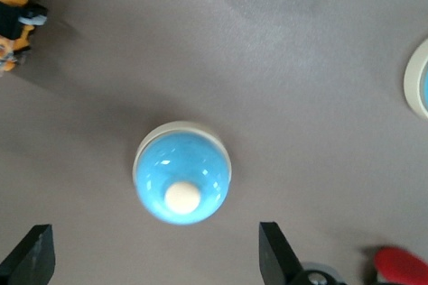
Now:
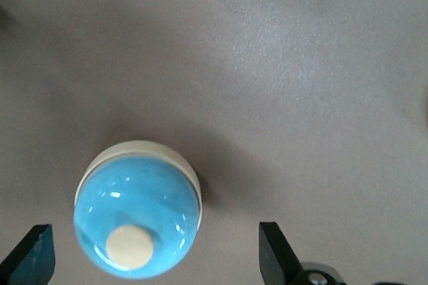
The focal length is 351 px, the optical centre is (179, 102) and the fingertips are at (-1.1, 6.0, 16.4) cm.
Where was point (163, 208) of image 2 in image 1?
[203, 168]
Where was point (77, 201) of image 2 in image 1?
[136, 170]
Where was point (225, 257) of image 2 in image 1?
[249, 208]
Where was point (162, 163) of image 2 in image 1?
[199, 136]
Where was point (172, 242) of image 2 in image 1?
[212, 193]
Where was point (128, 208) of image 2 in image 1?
[178, 170]
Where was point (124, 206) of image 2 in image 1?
[174, 169]
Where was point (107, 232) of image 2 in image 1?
[164, 188]
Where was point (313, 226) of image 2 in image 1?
[317, 180]
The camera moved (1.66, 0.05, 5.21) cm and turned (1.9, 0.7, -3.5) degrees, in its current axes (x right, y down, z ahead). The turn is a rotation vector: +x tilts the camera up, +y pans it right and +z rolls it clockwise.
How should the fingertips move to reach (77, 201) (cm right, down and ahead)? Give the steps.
Match in image 1: (136, 170)
Lens distortion: small
Without the rotation = (136, 170) rotated by (-1.9, -0.7, 3.5) degrees = (127, 179)
Parallax in x = 127 - 77 = 50 px
Pixels from centre = 127 - 179 = -52 px
Depth = (focal length · move right - pixels from centre · move ahead) / parallax = (351 · 1.66 - (-52) · 5.21) / 50 = (582.66 - (-270.92)) / 50 = 853.58 / 50 = 17.1 cm
Right of the camera = (x - centre x) · depth / focal length = (77 - 179) · 17.1 / 351 = -5.0 cm
Down from the camera = (y - centre y) · depth / focal length = (201 - 102) · 17.1 / 351 = 4.8 cm
Offset = (right, down, depth) - fingertips = (-5.0, 4.8, 17.1) - (-1.1, 6.0, 16.4) = (-3.9, -1.2, 0.7) cm
If I closed now, would that point be between the fingertips? maybe
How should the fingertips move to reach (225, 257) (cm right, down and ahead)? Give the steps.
Match in image 1: (249, 208)
Lens distortion: small
Without the rotation = (249, 208) rotated by (-1.9, -0.7, 3.5) degrees = (238, 225)
Parallax in y = 225 - 257 = -32 px
Pixels from centre = 225 - 102 = 123 px
Depth = (focal length · move down - pixels from centre · move ahead) / parallax = (351 · 0.05 - 123 · 5.21) / (-32) = (17.55 - 640.83) / (-32) = -623.28 / (-32) = 19.5 cm
Right of the camera = (x - centre x) · depth / focal length = (225 - 179) · 19.5 / 351 = 2.6 cm
Down from the camera = (y - centre y) · depth / focal length = (257 - 102) · 19.5 / 351 = 8.6 cm
Offset = (right, down, depth) - fingertips = (2.6, 8.6, 19.5) - (-1.1, 6.0, 16.4) = (3.7, 2.6, 3.1) cm
If I closed now, would that point be between the fingertips? no
